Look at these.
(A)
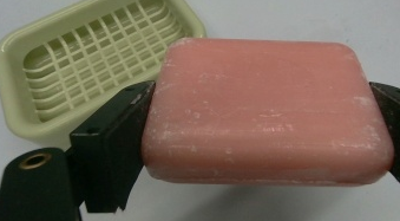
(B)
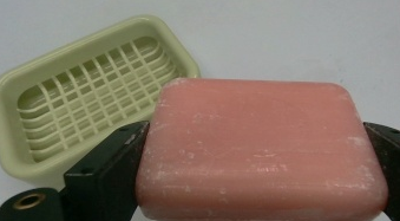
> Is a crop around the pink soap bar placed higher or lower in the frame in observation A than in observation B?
higher
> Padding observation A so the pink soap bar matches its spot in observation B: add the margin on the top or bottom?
top
